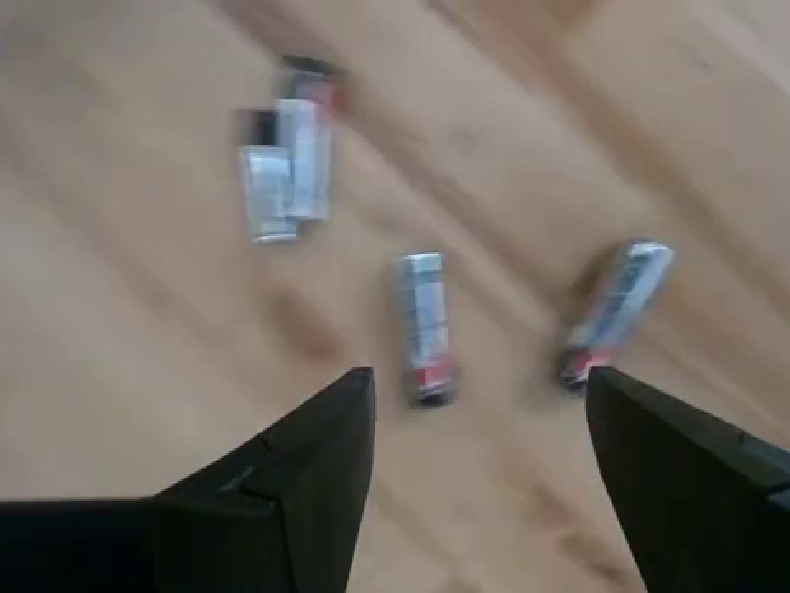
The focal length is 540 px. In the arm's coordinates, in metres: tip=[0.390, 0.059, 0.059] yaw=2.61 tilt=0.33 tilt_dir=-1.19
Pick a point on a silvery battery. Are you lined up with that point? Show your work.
Silvery battery: at (594, 340)
Going straight down, the gripper lands at: (524, 324)
Offset right in the image ≈ 0.022 m
Offset up in the image ≈ -0.004 m
Image right, in the arm's axes = (cos(yaw), sin(yaw)) = (cos(2.61), sin(2.61)) = (-0.862, 0.507)
Image up, in the arm's axes = (-sin(yaw), cos(yaw)) = (-0.507, -0.862)
Move = offset right · image right + offset up · image up = 0.022 · (-0.862, 0.507) + (-0.004) · (-0.507, -0.862) = (-0.017, 0.015) m
Target = tip + move = (0.390, 0.059) + (-0.017, 0.015) = (0.373, 0.074) m
Length of the move = √((-0.017)² + 0.015²) = 0.023 m
Lined up (within 0.02 m)? 0.023 ≥ 0.02, so no
